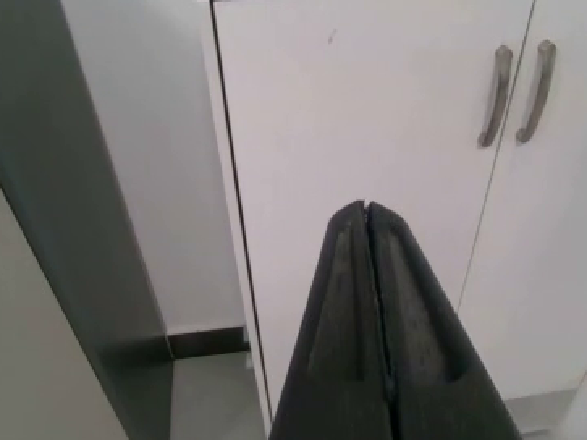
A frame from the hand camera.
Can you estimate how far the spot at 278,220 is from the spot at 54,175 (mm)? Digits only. 217
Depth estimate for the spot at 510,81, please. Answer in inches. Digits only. 16.3
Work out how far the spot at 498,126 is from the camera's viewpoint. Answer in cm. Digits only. 43.4
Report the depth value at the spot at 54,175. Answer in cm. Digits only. 50.6
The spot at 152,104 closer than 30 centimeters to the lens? nope
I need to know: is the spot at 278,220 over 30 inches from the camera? nope
